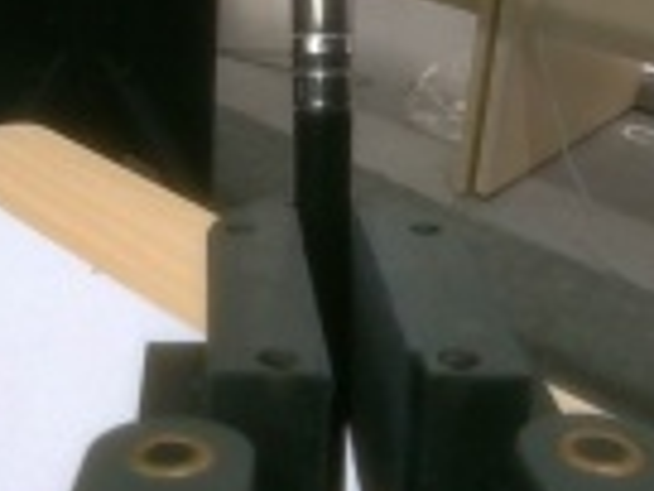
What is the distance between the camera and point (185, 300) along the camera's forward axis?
0.482 m

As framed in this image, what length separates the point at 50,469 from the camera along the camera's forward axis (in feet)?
1.199

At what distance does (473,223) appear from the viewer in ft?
6.297

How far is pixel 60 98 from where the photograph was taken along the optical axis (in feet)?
4.378

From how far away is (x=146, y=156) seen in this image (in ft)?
4.878

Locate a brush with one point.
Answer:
(314, 2)

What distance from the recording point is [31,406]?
0.391 meters

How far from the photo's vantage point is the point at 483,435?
76 mm

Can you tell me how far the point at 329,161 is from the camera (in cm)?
9.0

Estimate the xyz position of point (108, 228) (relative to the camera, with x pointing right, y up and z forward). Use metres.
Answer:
(-0.114, 0.009, 0.533)

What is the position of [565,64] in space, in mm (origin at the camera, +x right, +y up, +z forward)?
(428, 332, 1957)
